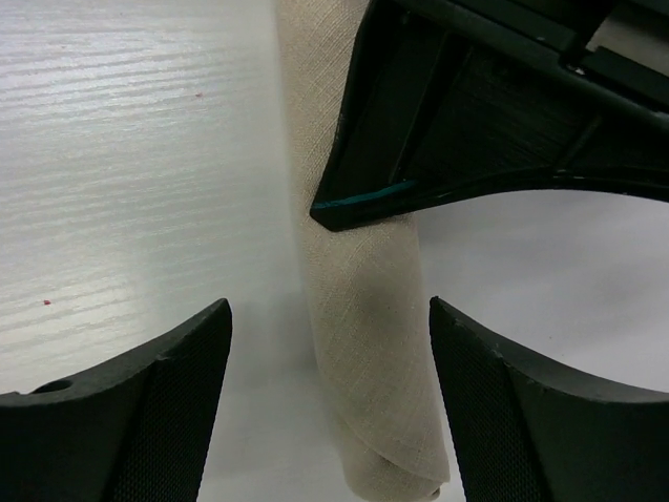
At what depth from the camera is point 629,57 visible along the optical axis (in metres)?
0.08

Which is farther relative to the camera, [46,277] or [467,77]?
[46,277]

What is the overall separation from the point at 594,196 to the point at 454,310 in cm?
14.2

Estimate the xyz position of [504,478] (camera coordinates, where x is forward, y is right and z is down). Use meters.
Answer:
(0.085, 0.036, 0.048)

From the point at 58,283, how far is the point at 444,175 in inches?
5.61

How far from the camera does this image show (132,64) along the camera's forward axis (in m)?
0.15

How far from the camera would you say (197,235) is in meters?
0.16

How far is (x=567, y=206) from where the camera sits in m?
0.21

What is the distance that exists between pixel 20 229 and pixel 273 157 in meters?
0.10

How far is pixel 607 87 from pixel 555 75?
0.01 m

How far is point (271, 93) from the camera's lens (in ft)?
0.55

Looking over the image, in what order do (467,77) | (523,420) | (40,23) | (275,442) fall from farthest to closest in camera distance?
(275,442), (40,23), (467,77), (523,420)

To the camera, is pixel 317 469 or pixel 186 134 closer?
pixel 186 134

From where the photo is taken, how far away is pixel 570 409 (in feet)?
0.20

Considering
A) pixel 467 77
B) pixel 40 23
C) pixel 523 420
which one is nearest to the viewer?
pixel 523 420

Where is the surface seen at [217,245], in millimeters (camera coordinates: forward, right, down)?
(166, -47, -2)

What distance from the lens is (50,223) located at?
14.8 centimetres

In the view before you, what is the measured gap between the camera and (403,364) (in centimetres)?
16.2

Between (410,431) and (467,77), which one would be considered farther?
(410,431)

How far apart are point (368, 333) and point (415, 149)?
7.3 cm

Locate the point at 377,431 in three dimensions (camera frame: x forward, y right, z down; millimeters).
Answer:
(163, 17, 72)

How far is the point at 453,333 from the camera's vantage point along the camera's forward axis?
121 mm
